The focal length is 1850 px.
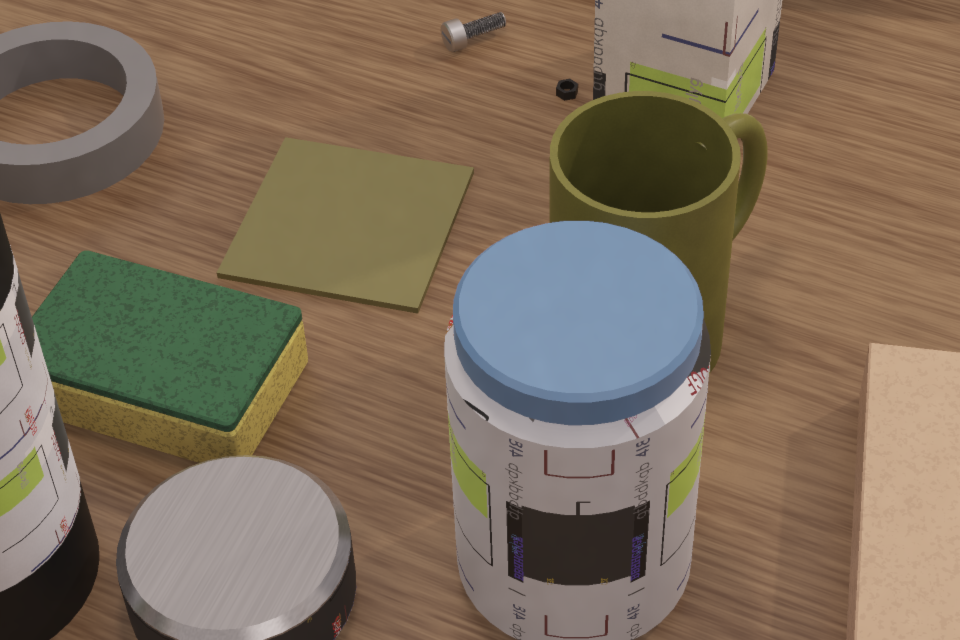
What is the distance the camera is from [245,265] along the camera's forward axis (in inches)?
31.83

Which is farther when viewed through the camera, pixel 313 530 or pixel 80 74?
pixel 80 74

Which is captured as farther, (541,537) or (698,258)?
(698,258)

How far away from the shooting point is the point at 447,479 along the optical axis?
72.9cm

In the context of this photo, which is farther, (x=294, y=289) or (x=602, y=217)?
(x=294, y=289)

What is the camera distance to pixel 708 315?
0.732m

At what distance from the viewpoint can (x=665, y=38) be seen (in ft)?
2.684

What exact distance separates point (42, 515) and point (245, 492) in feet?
0.250

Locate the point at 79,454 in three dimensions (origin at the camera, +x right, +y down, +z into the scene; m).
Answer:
(-0.161, 0.054, 0.743)

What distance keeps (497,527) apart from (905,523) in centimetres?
15.2

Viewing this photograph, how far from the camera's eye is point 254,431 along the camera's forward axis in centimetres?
73.3

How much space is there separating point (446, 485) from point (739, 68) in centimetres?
24.3

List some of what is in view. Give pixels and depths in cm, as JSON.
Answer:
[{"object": "jar", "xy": [576, 430], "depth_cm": 58.1}, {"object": "nut", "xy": [567, 93], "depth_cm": 88.0}]

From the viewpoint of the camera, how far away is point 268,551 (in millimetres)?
664

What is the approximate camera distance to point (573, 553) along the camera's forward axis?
622 millimetres

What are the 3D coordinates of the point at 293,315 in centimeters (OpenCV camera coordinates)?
(-7.5, -0.2, 74.7)

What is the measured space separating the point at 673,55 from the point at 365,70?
0.536ft

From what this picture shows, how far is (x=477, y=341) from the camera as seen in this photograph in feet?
1.923
